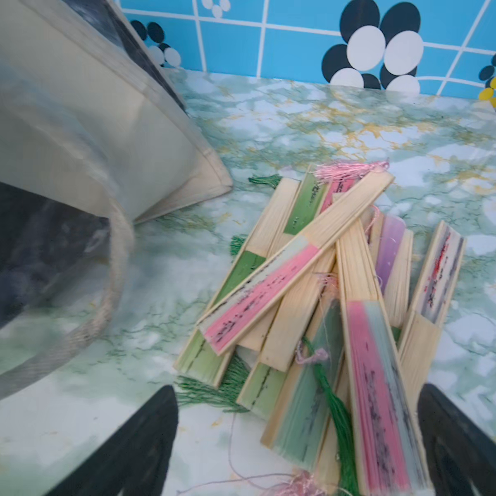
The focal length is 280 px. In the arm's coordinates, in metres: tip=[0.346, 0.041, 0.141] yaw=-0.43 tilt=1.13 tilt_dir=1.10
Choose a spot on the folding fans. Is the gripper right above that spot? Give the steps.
Folding fans: pixel (306, 301)
Spot straight below the gripper: (275, 433)
Error right in the picture ≈ 0.023 m
Error up in the picture ≈ 0.084 m
Picture right, in the arm's axes = (cos(yaw), sin(yaw)) = (cos(-0.43), sin(-0.43)) = (0.909, -0.417)
Picture up, in the arm's axes = (-sin(yaw), cos(yaw)) = (0.417, 0.909)
Move = error right × picture right + error up × picture up = 0.023 × (0.909, -0.417) + 0.084 × (0.417, 0.909) = (0.056, 0.067) m
Target = tip + move = (0.346, 0.041) + (0.056, 0.067) = (0.402, 0.108) m
Distance to move = √(0.056² + 0.067²) = 0.087 m
Lined up (within 0.02 m)? 0.087 ≥ 0.02, so no
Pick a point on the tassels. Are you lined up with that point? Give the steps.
Tassels: pixel (339, 412)
Spot straight below the gripper: (275, 433)
Error right in the picture ≈ 0.039 m
Error up in the picture ≈ 0.010 m
Picture right, in the arm's axes = (cos(yaw), sin(yaw)) = (cos(-0.43), sin(-0.43)) = (0.909, -0.417)
Picture up, in the arm's axes = (-sin(yaw), cos(yaw)) = (0.417, 0.909)
Move = error right × picture right + error up × picture up = 0.039 × (0.909, -0.417) + 0.010 × (0.417, 0.909) = (0.040, -0.007) m
Target = tip + move = (0.346, 0.041) + (0.040, -0.007) = (0.386, 0.034) m
Distance to move = √(0.040² + (-0.007)²) = 0.041 m
Lined up (within 0.02 m)? 0.041 ≥ 0.02, so no
